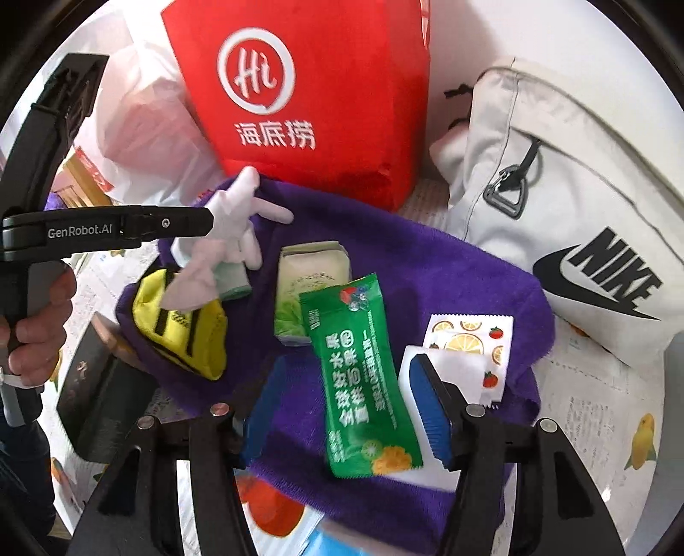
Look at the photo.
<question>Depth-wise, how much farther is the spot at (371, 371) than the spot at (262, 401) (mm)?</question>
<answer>63 millimeters</answer>
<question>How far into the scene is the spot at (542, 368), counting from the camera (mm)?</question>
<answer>165 millimeters</answer>
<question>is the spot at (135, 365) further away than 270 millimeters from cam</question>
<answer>No</answer>
